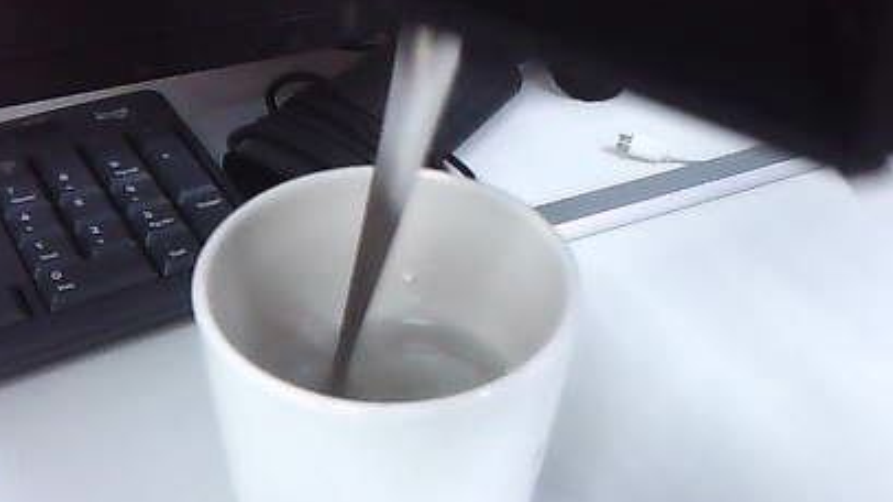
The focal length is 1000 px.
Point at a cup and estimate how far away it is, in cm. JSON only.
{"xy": [386, 419], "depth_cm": 18.3}
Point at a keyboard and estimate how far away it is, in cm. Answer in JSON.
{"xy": [5, 243], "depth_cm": 34.4}
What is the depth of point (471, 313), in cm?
25.3
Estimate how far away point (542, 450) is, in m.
0.23
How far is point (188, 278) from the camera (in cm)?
34.8
